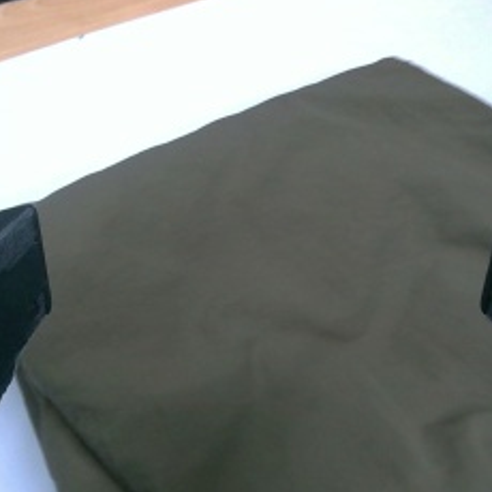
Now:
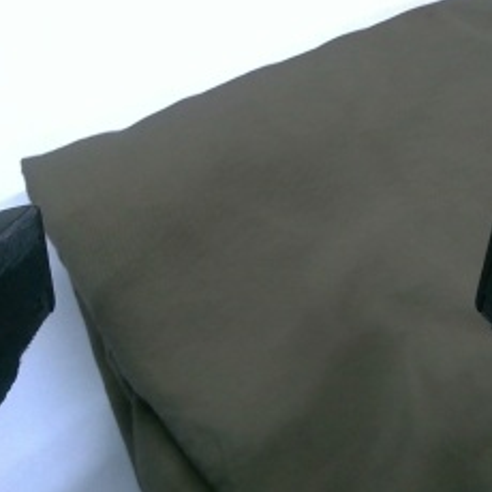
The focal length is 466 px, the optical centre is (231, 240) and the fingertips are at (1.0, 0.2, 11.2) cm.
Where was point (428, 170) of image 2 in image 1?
[279, 219]
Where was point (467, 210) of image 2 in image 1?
[308, 248]
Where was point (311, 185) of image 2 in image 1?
[184, 234]
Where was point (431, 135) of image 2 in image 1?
[281, 193]
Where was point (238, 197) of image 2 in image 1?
[125, 246]
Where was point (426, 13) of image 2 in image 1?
[284, 101]
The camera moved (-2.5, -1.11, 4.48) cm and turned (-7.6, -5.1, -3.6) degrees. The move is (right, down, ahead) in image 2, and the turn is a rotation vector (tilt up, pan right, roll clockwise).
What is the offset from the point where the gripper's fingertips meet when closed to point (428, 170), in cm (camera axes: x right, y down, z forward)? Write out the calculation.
Match in image 1: (279, 219)
Lens distortion: small
Without the rotation = (279, 219) rotated by (7.6, 5.1, 3.6) degrees = (326, 160)
Shift in x = 326 - 428 = -102 px
Pixels from centre = 326 - 231 = 95 px
Depth = (focal length * move right - pixels from centre * move ahead) / shift = (466 * (-2.5) - 95 * 4.48) / (-102) = (-1165 - 425.6) / (-102) = -1590.6 / (-102) = 15.6 cm
Right of the camera = (x - centre x) * depth / focal length = (428 - 231) * 15.6 / 466 = 6.6 cm
Down from the camera = (y - centre y) * depth / focal length = (170 - 240) * 15.6 / 466 = -2.3 cm
From the fingertips = (right, down, depth) - fingertips = (6.6, -2.3, 15.6) - (1.0, 0.2, 11.2) = (5.6, -2.5, 4.4) cm
Between the fingers? no
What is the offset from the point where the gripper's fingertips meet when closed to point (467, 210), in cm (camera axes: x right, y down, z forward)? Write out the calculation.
Match in image 1: (308, 248)
Lens distortion: small
Without the rotation = (308, 248) rotated by (7.6, 5.1, 3.6) degrees = (353, 192)
Shift in x = 353 - 467 = -114 px
Pixels from centre = 353 - 231 = 122 px
Depth = (focal length * move right - pixels from centre * move ahead) / shift = (466 * (-2.5) - 122 * 4.48) / (-114) = (-1165 - 546.56) / (-114) = -1711.56 / (-114) = 15.0 cm
Right of the camera = (x - centre x) * depth / focal length = (467 - 231) * 15.0 / 466 = 7.6 cm
Down from the camera = (y - centre y) * depth / focal length = (210 - 240) * 15.0 / 466 = -1.0 cm
From the fingertips = (right, down, depth) - fingertips = (7.6, -1.0, 15.0) - (1.0, 0.2, 11.2) = (6.6, -1.2, 3.8) cm
Between the fingers? no
